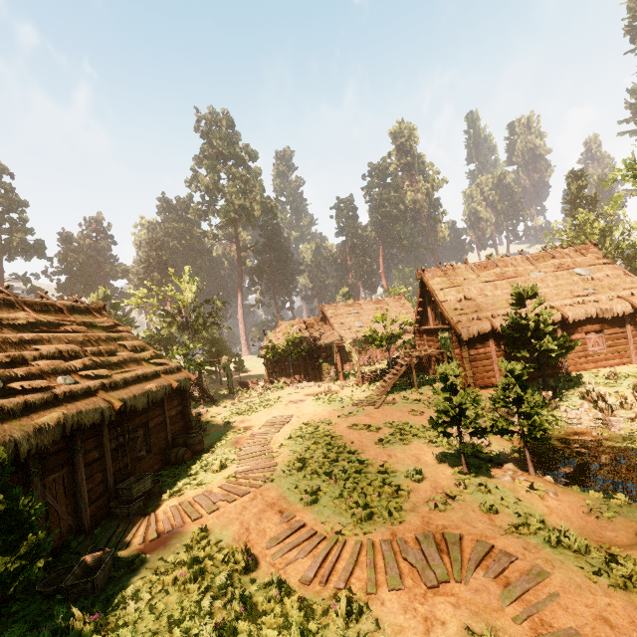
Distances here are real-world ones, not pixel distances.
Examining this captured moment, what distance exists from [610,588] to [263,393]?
24606mm

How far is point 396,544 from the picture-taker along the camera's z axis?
764 centimetres

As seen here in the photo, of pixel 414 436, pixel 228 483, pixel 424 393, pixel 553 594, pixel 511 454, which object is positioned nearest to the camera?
pixel 553 594

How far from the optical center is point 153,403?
13.6 meters

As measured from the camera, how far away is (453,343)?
1889 cm

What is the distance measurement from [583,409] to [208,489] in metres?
16.9

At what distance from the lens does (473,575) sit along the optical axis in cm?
642

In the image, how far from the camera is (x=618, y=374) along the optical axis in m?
17.0

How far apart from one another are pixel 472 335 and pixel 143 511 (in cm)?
1747

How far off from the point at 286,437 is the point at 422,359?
15484mm

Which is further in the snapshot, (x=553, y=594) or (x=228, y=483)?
(x=228, y=483)

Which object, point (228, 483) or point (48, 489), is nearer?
point (48, 489)

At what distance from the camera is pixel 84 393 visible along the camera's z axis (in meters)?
10.1

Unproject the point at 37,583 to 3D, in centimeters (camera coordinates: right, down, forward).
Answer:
(-608, 574, 689)

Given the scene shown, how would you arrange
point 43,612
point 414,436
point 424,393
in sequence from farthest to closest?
point 424,393 > point 414,436 > point 43,612

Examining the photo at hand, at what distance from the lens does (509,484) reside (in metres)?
9.62

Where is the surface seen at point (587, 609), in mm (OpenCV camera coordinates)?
(4676, 5056, 5531)

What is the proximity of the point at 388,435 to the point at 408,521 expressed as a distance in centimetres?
570

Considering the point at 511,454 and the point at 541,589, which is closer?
the point at 541,589

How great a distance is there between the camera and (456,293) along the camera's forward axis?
20.8 meters

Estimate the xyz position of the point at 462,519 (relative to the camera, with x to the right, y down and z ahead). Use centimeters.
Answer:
(375, 523, 830)

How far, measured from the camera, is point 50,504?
8305 mm

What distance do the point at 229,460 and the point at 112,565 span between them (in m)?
6.04
